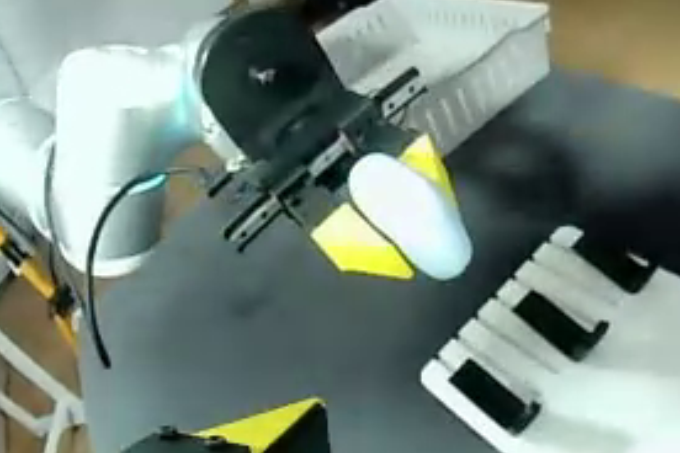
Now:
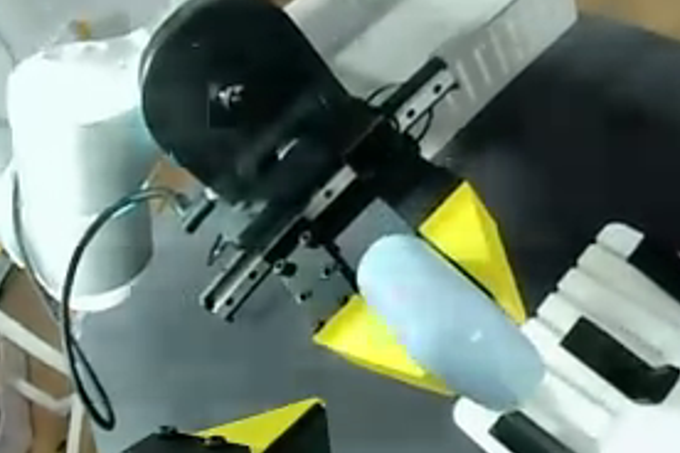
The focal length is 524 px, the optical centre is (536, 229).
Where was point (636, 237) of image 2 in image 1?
[579, 233]
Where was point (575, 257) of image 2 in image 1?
[531, 252]
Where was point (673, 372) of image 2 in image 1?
[600, 331]
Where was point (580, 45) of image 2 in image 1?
[551, 91]
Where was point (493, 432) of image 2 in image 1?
[453, 380]
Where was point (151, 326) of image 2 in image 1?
[151, 318]
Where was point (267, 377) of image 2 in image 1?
[258, 356]
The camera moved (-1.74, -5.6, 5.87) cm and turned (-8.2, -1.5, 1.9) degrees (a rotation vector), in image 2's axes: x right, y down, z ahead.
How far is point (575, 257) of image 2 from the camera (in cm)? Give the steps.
Same point in image 1: (531, 252)
Lens distortion: small
With the camera's turn undone = (531, 252) rotated by (8.2, 1.5, -1.9) degrees = (544, 177)
Shift in y = 177 - 257 = -80 px
Pixels from centre = 177 - 229 = -52 px
Depth = (focal length * move down - pixels from centre * move ahead) / shift = (524 * (-5.6) - (-52) * 5.87) / (-80) = (-2934.4 - (-305.24)) / (-80) = -2629.16 / (-80) = 32.9 cm
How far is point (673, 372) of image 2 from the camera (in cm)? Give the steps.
Same point in image 1: (600, 331)
Lens distortion: too large to triangulate
Estimated depth: about 23.4 cm
